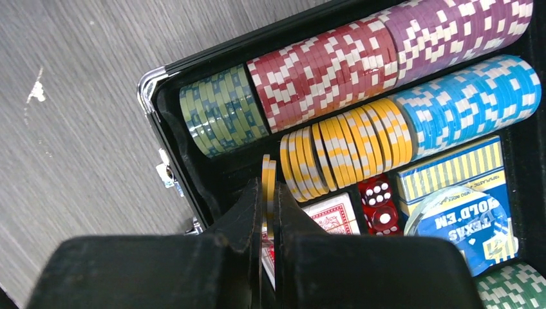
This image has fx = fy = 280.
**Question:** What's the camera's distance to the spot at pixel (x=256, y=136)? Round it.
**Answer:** approximately 14 cm

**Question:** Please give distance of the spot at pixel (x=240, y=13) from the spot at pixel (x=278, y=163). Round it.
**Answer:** approximately 9 cm

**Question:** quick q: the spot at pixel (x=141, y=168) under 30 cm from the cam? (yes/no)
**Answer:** yes

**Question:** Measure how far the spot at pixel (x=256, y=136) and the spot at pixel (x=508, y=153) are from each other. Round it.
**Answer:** approximately 16 cm

